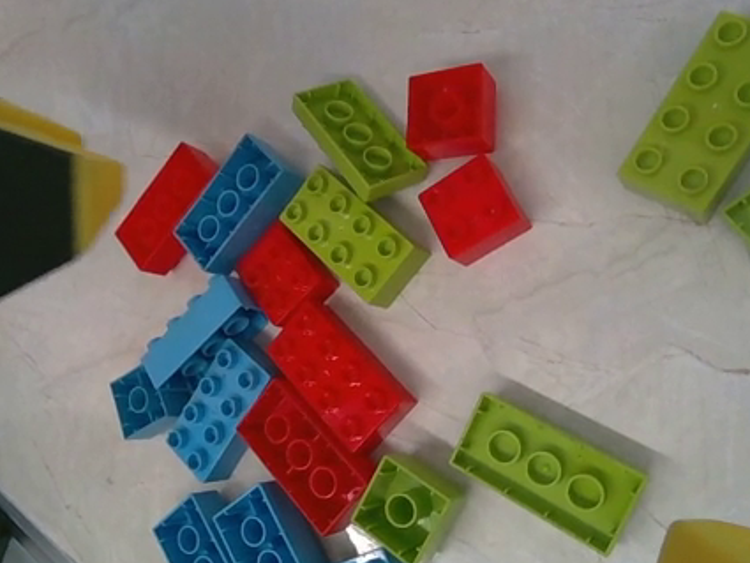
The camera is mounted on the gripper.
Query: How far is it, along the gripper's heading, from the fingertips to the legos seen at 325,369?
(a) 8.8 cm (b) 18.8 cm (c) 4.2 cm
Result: (b) 18.8 cm
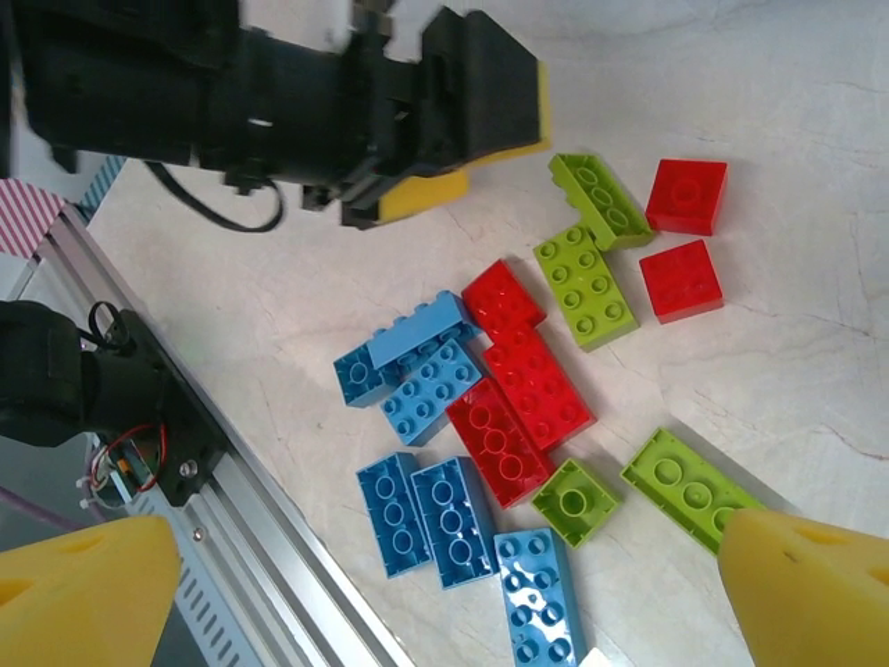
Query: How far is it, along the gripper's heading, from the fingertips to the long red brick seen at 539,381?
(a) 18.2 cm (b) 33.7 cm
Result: (a) 18.2 cm
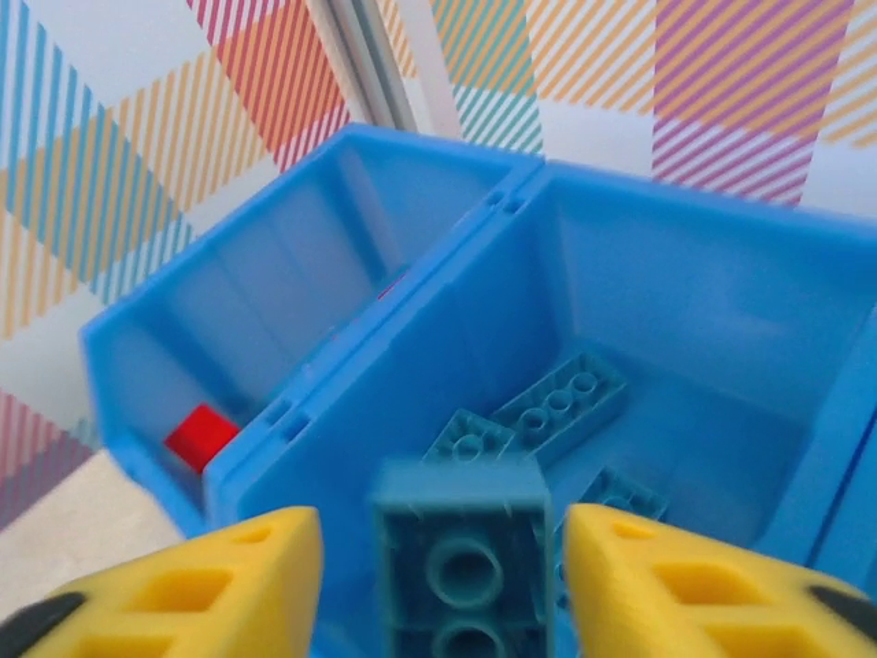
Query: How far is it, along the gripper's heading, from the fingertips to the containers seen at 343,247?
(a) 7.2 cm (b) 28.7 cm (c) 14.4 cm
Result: (b) 28.7 cm
